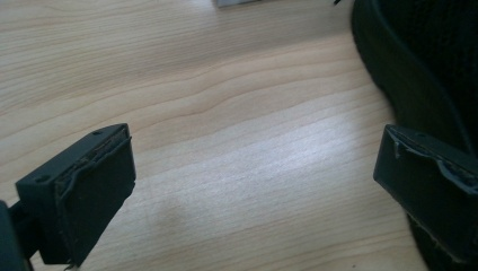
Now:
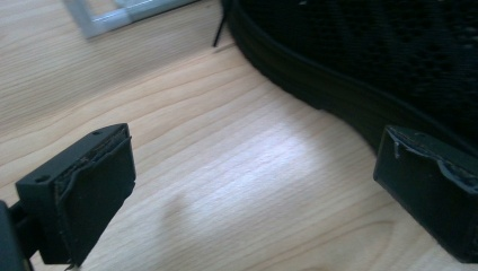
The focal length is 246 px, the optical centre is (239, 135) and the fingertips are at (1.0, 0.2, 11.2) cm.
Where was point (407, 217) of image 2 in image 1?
out of view
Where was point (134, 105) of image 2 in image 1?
[268, 74]
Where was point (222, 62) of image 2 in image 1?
[346, 51]
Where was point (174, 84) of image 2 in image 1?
[303, 62]
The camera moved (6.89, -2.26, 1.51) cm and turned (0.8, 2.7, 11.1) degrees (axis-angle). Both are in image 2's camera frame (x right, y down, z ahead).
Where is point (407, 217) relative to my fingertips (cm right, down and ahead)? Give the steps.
In image 1: out of view, so can't triangulate
Depth by eye ≈ 11.8 cm
Right of the camera ≈ 8.2 cm
Down from the camera ≈ 4.0 cm
From the fingertips = (right, down, depth) - fingertips = (8.2, 4.0, 11.8) - (1.0, 0.2, 11.2) = (7.2, 3.8, 0.6) cm
Would closing now pinch that exact spot? no
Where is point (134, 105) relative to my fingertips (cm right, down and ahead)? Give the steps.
In image 1: (268, 74)
Lens distortion: small
Corrected for the turn = (268, 74) rotated by (-0.8, -2.7, -11.1) degrees = (244, 75)
Disparity in x = 244 - 134 = 110 px
Pixels from centre = 244 - 239 = 5 px
Depth = (focal length * move right - pixels from centre * move ahead) / disparity = (246 * 6.89 - 5 * 1.51) / 110 = (1694.94 - 7.55) / 110 = 1687.39 / 110 = 15.3 cm
Right of the camera = (x - centre x) * depth / focal length = (134 - 239) * 15.3 / 246 = -6.5 cm
Down from the camera = (y - centre y) * depth / focal length = (105 - 135) * 15.3 / 246 = -1.9 cm
From the fingertips = (right, down, depth) - fingertips = (-6.5, -1.9, 15.3) - (1.0, 0.2, 11.2) = (-7.5, -2.1, 4.1) cm
Would closing now pinch that exact spot? no
